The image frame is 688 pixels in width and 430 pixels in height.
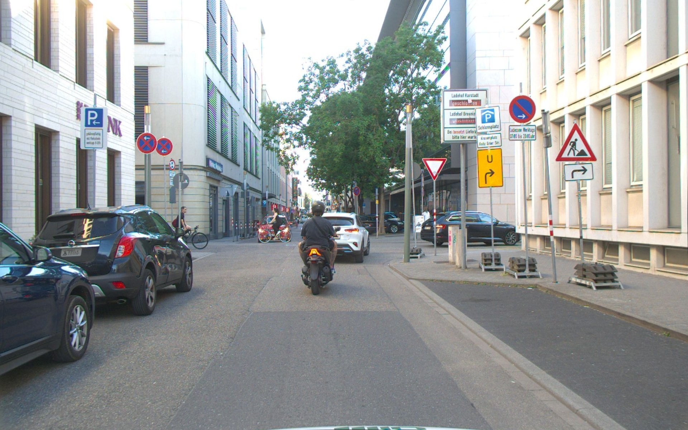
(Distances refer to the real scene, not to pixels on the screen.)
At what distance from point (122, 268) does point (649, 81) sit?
10.8 m

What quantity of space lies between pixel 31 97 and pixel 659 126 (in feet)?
46.8

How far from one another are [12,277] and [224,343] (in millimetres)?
2659

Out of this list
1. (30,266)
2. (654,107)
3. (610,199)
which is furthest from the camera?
(610,199)

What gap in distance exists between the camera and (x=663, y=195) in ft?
39.7

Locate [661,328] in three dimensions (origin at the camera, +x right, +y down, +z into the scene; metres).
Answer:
(3.91, 1.39, 7.26)

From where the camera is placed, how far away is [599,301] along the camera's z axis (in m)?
9.00

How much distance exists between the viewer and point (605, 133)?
47.8ft

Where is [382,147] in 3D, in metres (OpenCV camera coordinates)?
(2.22, -4.06, 38.44)

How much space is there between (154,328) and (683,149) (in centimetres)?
986

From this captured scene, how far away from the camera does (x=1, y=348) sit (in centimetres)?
463

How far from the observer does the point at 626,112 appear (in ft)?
43.8

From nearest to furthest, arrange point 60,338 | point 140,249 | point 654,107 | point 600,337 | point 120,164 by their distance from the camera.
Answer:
point 60,338 < point 600,337 < point 140,249 < point 654,107 < point 120,164

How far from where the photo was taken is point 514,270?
504 inches

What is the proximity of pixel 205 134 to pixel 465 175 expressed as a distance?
17.9 metres

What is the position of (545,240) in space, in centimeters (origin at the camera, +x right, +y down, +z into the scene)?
(627, 88, 1850)

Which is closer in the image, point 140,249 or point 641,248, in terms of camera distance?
point 140,249

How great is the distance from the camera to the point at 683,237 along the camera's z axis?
11.0 meters

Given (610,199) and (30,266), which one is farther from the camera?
(610,199)

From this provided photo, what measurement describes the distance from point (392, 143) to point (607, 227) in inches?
833

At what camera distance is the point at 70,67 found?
1607 centimetres

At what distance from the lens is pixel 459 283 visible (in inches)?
487

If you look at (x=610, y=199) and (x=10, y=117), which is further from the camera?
(x=610, y=199)
